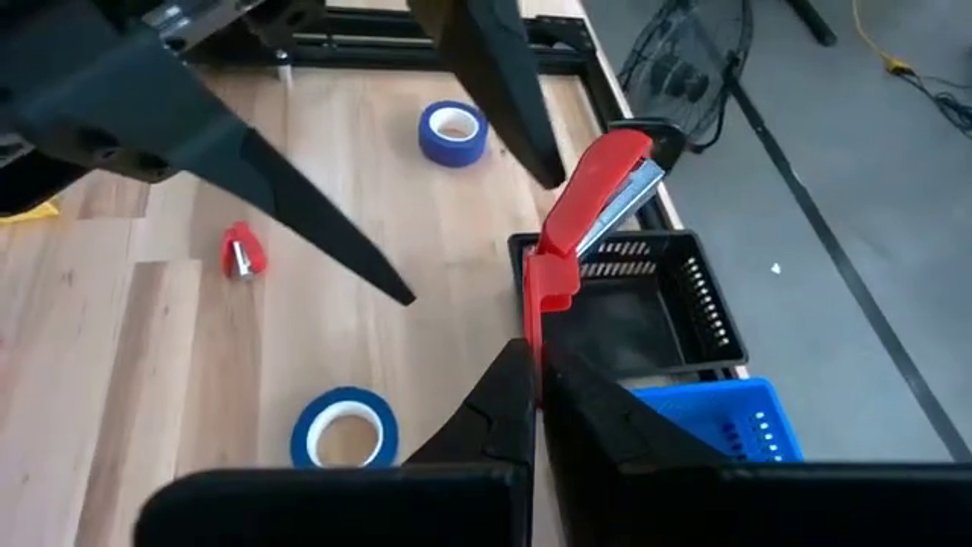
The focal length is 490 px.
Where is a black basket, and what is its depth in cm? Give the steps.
Pixel: (646, 324)
Opposite edges: (634, 231), (648, 375)
Size in pixels = √((648 - 634)² + (375 - 231)²) = 145 px
Physical size ≈ 11.0 cm
Depth = focal length · physical size / size in pixels = 490 · 11.0 / 145 = 37.2 cm
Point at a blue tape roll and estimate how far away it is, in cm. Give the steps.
Pixel: (453, 128)
Opposite edges: (418, 133), (486, 133)
Size in pixels = 486 - 418 = 68 px
Physical size ≈ 6.1 cm
Depth = focal length · physical size / size in pixels = 490 · 6.1 / 68 = 44.0 cm
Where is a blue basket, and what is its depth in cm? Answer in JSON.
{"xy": [726, 411], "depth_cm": 34.1}
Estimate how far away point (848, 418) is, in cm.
137.1
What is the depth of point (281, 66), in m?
0.471
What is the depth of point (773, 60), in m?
2.328
